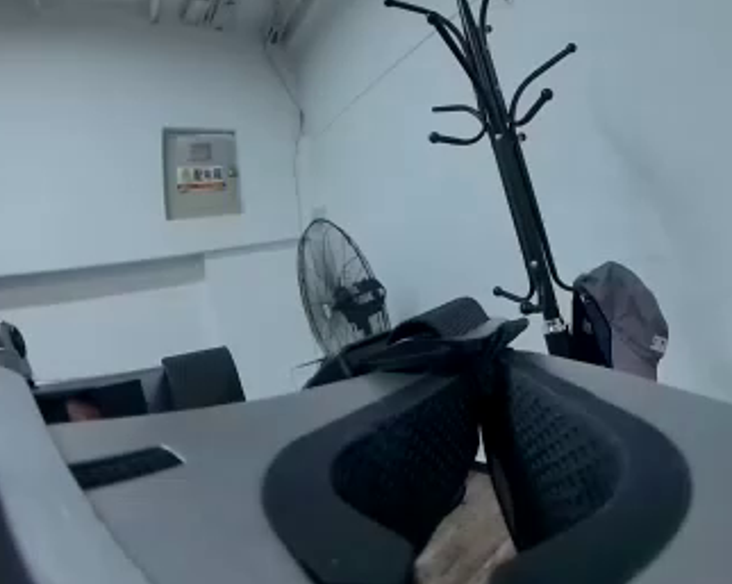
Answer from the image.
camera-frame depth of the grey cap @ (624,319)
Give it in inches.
20.4
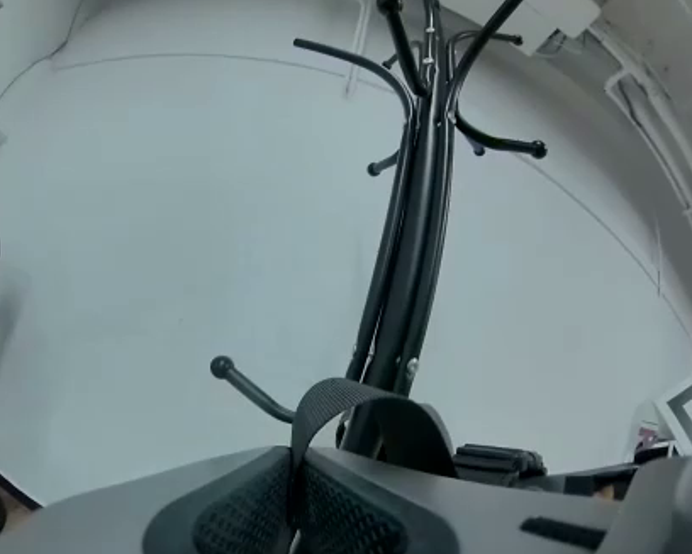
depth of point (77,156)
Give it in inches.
26.5
